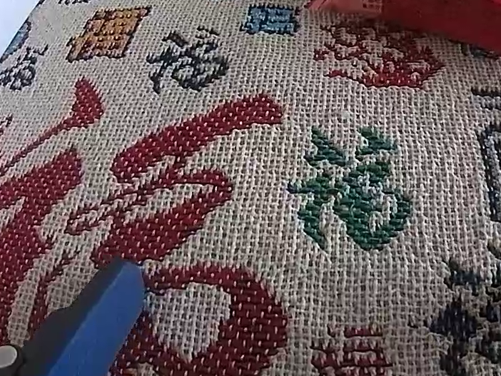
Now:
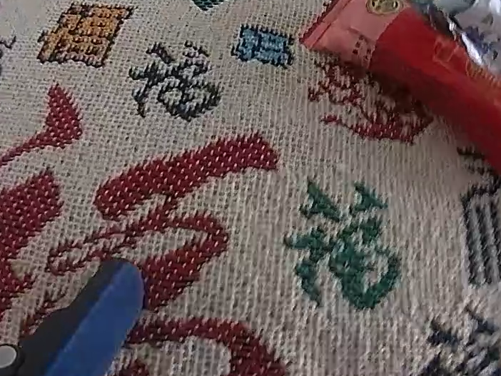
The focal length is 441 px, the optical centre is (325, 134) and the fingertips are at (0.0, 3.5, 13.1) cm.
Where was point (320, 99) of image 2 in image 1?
[326, 57]
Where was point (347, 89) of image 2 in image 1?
[353, 46]
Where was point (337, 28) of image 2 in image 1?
out of view
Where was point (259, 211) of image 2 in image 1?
[264, 161]
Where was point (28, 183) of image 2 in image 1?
[55, 160]
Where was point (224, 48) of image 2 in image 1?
[233, 26]
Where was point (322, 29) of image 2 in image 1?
out of view
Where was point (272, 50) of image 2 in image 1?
[279, 21]
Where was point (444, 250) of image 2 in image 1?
[461, 187]
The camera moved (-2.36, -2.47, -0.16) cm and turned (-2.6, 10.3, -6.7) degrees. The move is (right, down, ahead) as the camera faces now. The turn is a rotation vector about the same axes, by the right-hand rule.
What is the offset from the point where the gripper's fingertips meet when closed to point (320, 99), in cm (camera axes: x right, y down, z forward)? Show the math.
In image 1: (326, 57)
Lens distortion: small
Without the rotation = (326, 57) rotated by (2.6, -10.3, 6.7) degrees = (256, 31)
Disparity in y = 31 - 99 = -68 px
Pixels from centre = 31 - 134 = -103 px
Depth = (focal length * move down - pixels from centre * move ahead) / disparity = (441 * (-2.47) - (-103) * (-0.16)) / (-68) = (-1089.27 - 16.48) / (-68) = -1105.75 / (-68) = 16.3 cm
Right of the camera = (x - centre x) * depth / focal length = (320 - 325) * 16.3 / 441 = -0.2 cm
Down from the camera = (y - centre y) * depth / focal length = (99 - 134) * 16.3 / 441 = -1.3 cm
Offset = (right, down, depth) - fingertips = (-0.2, -1.3, 16.3) - (0.0, 3.5, 13.1) = (-0.2, -4.8, 3.2) cm
Between the fingers? no
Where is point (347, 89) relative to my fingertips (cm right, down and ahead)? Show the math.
In image 1: (353, 46)
Lens distortion: small
Without the rotation = (353, 46) rotated by (2.6, -10.3, 6.7) degrees = (285, 24)
Disparity in y = 24 - 89 = -65 px
Pixels from centre = 24 - 134 = -110 px
Depth = (focal length * move down - pixels from centre * move ahead) / disparity = (441 * (-2.47) - (-110) * (-0.16)) / (-65) = (-1089.27 - 17.6) / (-65) = -1106.87 / (-65) = 17.0 cm
Right of the camera = (x - centre x) * depth / focal length = (347 - 325) * 17.0 / 441 = 0.8 cm
Down from the camera = (y - centre y) * depth / focal length = (89 - 134) * 17.0 / 441 = -1.7 cm
Offset = (right, down, depth) - fingertips = (0.8, -1.7, 17.0) - (0.0, 3.5, 13.1) = (0.8, -5.2, 3.9) cm
Between the fingers? no
